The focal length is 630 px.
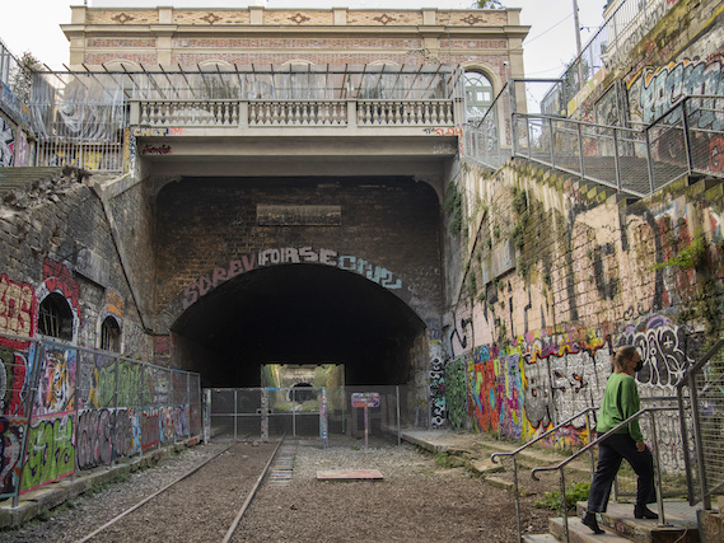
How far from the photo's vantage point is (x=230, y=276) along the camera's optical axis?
1942 cm

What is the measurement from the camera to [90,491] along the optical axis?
8864 mm

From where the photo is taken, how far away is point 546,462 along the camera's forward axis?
9.79 meters

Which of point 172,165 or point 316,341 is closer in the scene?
point 172,165

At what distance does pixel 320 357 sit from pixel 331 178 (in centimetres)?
1638

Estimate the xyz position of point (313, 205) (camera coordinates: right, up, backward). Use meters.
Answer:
(-1.53, 2.09, -19.95)

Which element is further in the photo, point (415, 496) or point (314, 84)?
point (314, 84)

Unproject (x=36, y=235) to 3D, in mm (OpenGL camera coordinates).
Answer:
(-5801, 635, -11174)

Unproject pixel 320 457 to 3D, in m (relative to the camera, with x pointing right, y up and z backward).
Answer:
(-0.98, -4.35, -14.78)

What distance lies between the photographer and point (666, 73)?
13.2 meters

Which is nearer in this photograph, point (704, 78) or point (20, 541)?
point (20, 541)

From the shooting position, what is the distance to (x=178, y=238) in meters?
19.6

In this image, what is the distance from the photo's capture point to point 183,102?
17732 mm

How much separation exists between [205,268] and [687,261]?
1479 centimetres

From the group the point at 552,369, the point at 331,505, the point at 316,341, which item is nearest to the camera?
the point at 331,505

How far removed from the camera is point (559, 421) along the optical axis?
1115 cm

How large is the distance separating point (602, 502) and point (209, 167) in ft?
52.4

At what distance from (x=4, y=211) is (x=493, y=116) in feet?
36.7

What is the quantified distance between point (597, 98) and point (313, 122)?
7.62 m

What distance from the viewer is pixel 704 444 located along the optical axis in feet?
15.2

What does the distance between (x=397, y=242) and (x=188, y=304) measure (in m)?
6.73

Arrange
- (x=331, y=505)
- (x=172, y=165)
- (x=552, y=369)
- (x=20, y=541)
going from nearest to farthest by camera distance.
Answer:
(x=20, y=541) → (x=331, y=505) → (x=552, y=369) → (x=172, y=165)

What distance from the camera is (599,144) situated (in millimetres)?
10420
